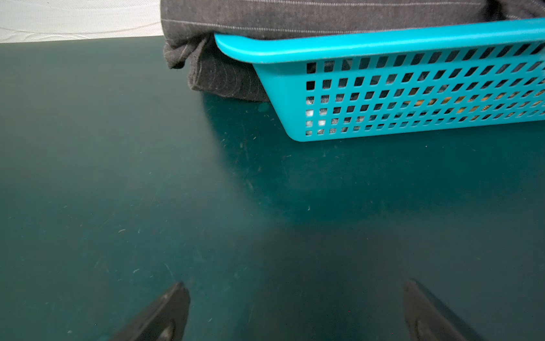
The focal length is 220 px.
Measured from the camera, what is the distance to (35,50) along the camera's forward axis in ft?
1.251

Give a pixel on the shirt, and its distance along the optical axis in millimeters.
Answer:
(310, 7), 124 millimeters

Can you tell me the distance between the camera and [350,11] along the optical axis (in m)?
0.127

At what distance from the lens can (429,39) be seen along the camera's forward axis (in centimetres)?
10.8

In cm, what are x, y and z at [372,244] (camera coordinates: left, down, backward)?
(-7.4, 5.1, -15.5)

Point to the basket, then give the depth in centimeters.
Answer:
(445, 91), 15.5 centimeters

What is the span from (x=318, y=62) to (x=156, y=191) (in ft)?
0.547

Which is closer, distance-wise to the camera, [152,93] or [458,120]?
[458,120]

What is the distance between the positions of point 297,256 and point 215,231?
0.066 meters

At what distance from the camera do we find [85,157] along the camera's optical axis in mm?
233

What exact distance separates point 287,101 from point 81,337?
196 millimetres

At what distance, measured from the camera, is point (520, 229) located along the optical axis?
14.9cm

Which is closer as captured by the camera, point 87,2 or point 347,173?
point 347,173

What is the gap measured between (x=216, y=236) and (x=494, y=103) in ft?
0.817

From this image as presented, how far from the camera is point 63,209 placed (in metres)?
0.200

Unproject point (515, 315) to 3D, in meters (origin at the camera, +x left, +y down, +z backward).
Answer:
(-0.149, 0.083, -0.122)

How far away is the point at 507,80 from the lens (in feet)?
0.482

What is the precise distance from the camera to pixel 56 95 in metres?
0.301
